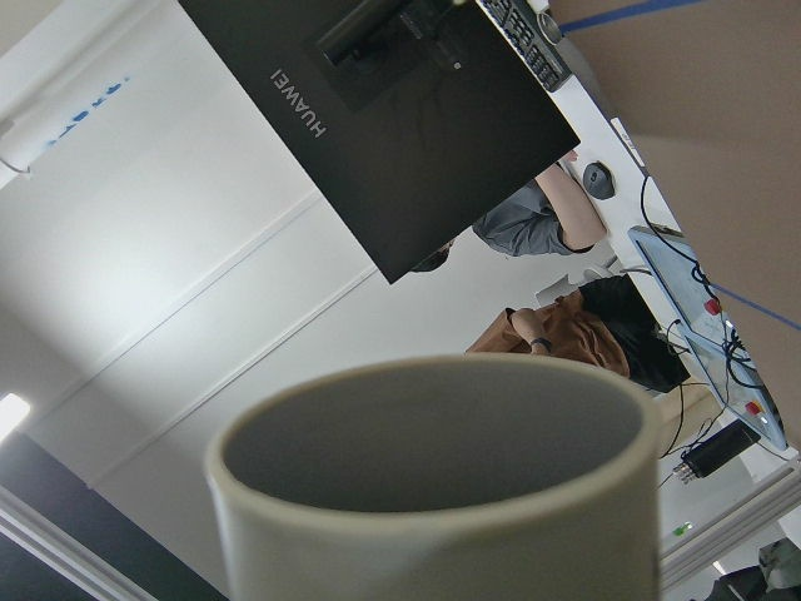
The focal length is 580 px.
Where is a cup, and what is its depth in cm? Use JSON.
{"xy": [488, 476], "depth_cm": 14.9}
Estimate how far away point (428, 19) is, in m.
0.767
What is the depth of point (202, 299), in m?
2.649
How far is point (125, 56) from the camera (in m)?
2.126
